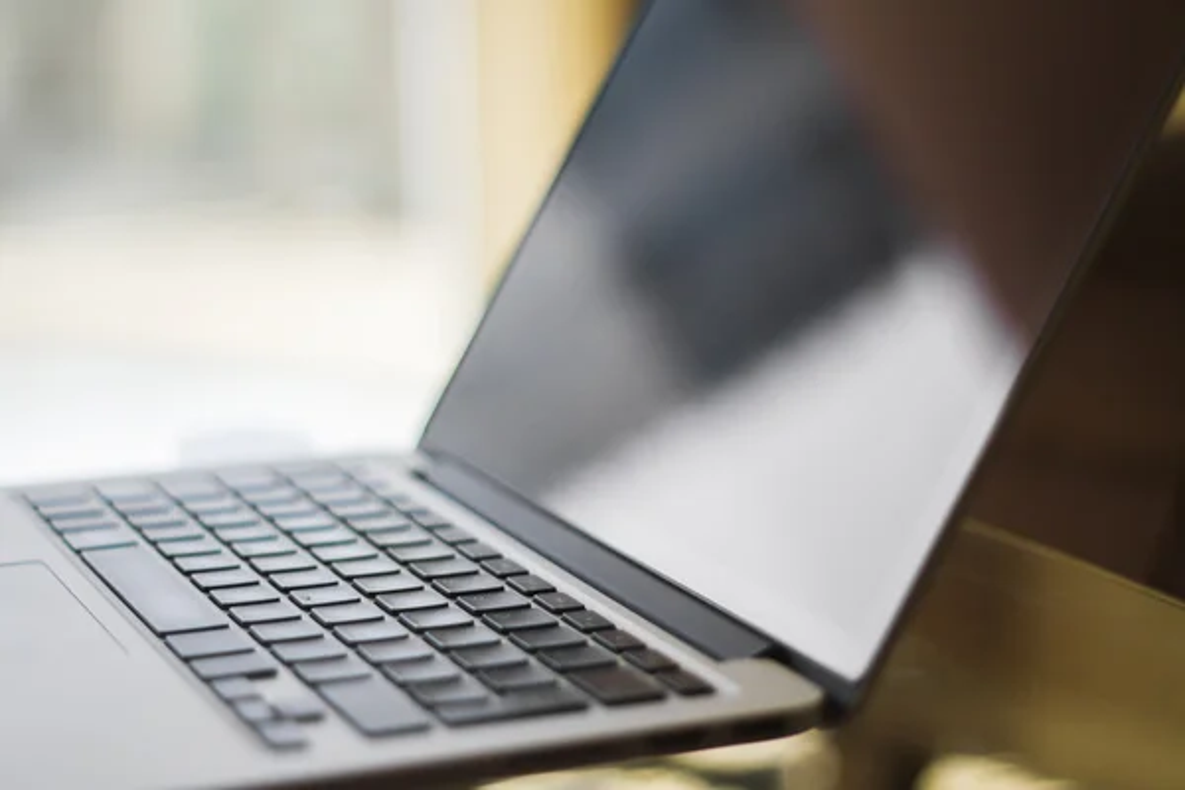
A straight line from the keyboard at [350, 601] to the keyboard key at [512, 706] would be 87 mm long.
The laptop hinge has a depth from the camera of 705 mm.
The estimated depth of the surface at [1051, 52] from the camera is 647 mm.
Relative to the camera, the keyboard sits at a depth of 672 mm.
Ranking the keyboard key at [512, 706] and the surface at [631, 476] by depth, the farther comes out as the surface at [631, 476].
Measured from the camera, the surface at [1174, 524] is 670 mm away.
